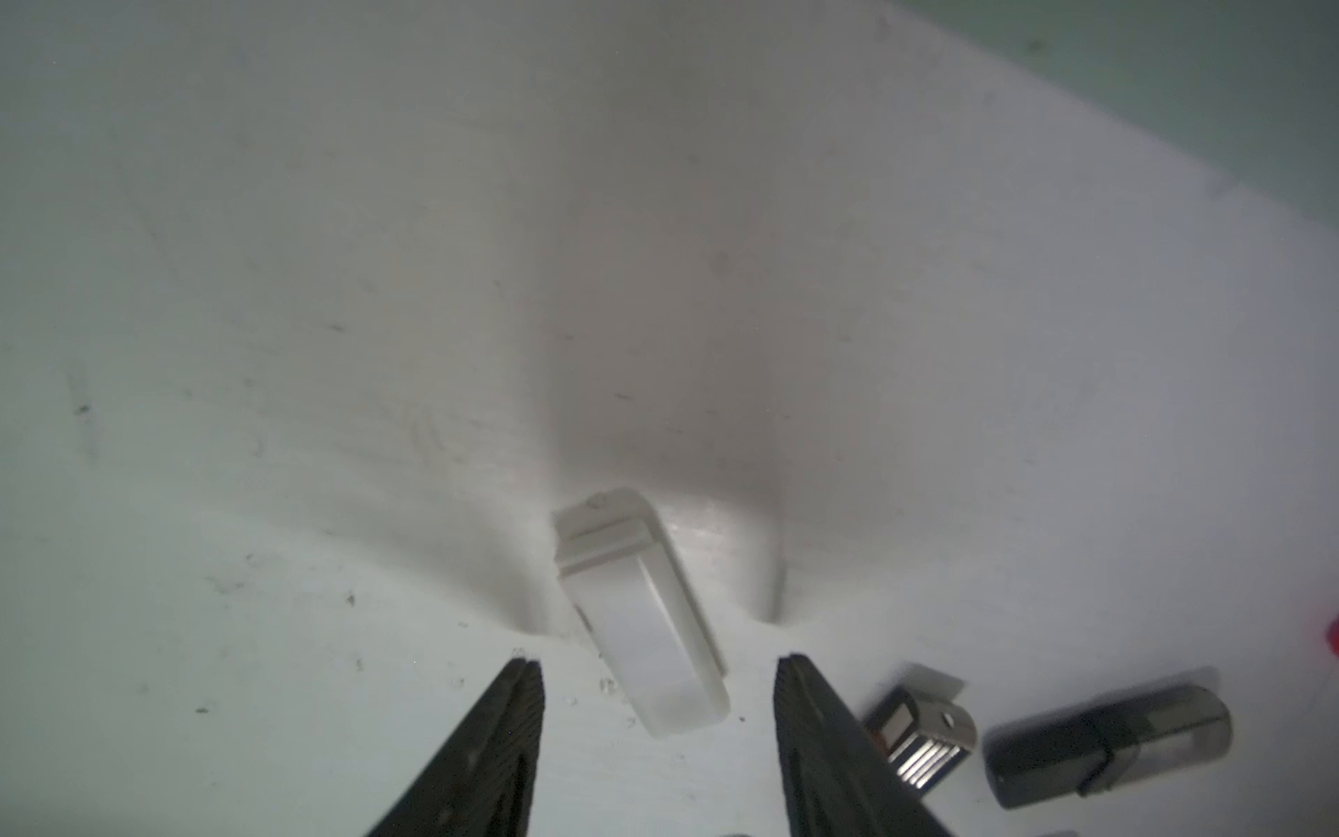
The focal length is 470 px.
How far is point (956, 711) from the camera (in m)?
0.110
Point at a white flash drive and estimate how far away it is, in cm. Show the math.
Location: (644, 630)
Edges: (592, 639), (693, 591)
Size in pixels = √((693 − 592)² + (639 − 591)²) = 112 px
True size ≈ 2.4 cm
Distance = focal length × true size ÷ size in pixels = 470 × 2.4 ÷ 112 = 10.1 cm
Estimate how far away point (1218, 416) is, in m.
0.081
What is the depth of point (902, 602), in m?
0.100
